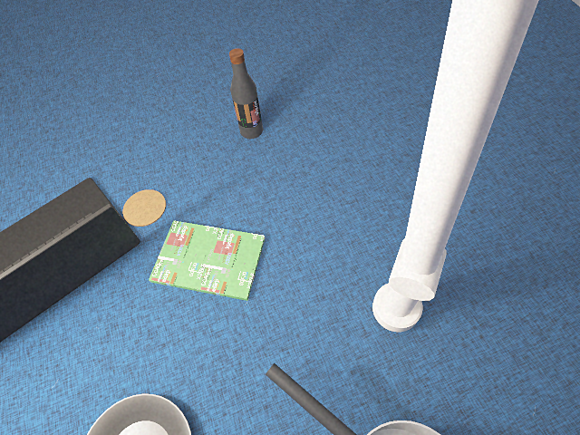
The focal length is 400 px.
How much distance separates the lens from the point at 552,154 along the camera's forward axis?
0.939m

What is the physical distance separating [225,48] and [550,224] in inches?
38.97

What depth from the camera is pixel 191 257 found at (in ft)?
2.754

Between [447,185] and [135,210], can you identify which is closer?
[447,185]

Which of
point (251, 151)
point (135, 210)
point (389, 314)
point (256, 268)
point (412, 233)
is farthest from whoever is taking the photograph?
point (251, 151)

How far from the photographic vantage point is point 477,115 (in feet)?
1.036

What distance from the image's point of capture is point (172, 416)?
0.681 m

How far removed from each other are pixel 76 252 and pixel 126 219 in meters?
0.209

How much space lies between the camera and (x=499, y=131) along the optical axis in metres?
0.984

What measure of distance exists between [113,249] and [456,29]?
73.9 cm

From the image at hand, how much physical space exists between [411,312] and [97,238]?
588mm

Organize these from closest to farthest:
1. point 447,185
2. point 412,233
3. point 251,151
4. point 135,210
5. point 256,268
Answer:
1. point 447,185
2. point 412,233
3. point 256,268
4. point 135,210
5. point 251,151

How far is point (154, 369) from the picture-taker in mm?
739

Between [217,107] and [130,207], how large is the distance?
1.198ft

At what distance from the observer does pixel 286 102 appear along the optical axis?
107.9 centimetres

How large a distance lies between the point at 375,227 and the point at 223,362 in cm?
41.6

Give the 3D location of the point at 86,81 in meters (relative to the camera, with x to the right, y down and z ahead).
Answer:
(-0.599, -0.401, 1.173)

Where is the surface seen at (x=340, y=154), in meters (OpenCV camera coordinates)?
(0.123, -0.154, 0.976)

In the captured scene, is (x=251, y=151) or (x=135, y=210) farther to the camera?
(x=251, y=151)

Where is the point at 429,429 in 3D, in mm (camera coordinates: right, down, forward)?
(203, 308, 581)

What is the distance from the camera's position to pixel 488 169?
92.7 cm

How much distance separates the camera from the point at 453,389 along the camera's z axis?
69.3 cm

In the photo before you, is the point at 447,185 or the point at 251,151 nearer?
the point at 447,185
